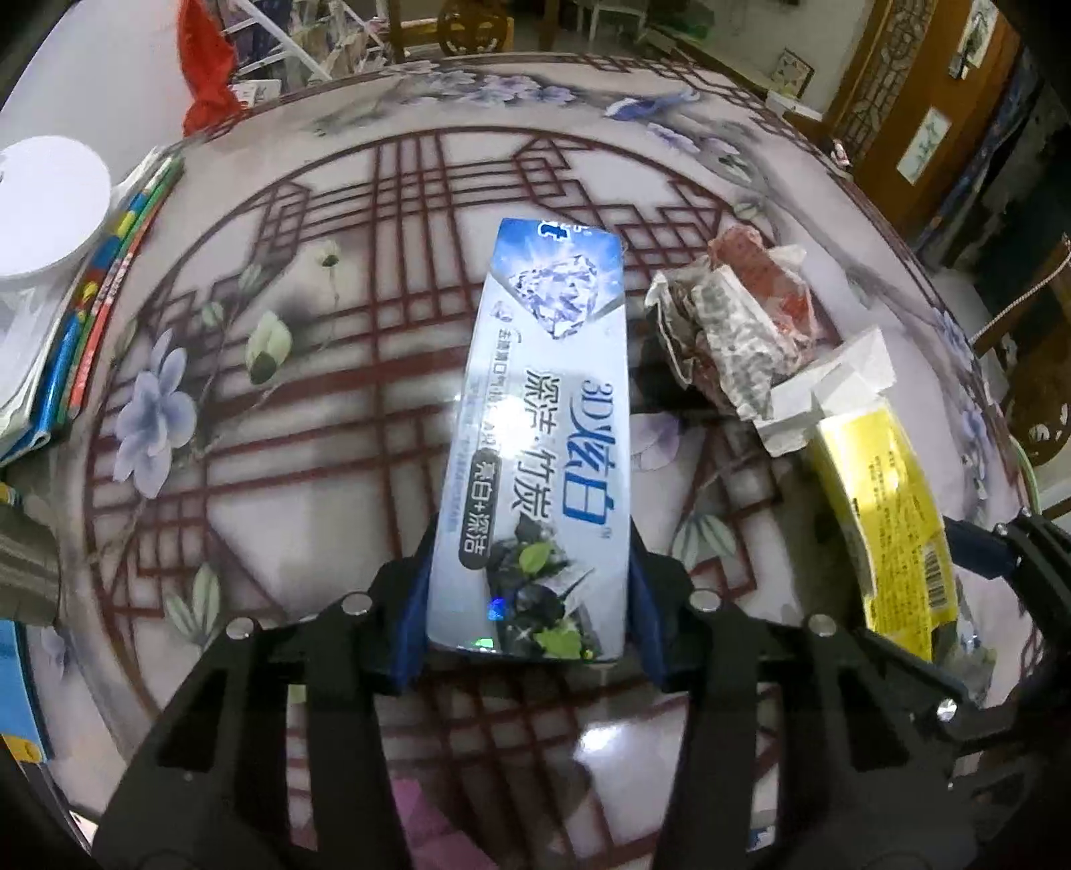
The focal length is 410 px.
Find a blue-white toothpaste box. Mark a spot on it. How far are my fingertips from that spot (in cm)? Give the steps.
Where the fingertips would meet: pixel (531, 527), depth ≈ 13.1 cm
Blue-white toothpaste box: pixel (529, 563), depth ≈ 9.1 cm
Ahead = object depth - fingertip depth = 9.1 - 13.1 = -4.0 cm
Right of the fingertips ≈ 0.0 cm
Down from the fingertips ≈ -0.2 cm
Distance = sqrt(ahead^2 + right^2 + down^2) = sqrt((-4.0)^2 + 0.0^2 + (-0.2)^2) = 4.0 cm
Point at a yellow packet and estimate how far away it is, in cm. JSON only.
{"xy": [871, 475], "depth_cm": 10.4}
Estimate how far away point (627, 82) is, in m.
0.323
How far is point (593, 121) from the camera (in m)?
0.262
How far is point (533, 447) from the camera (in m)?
0.104
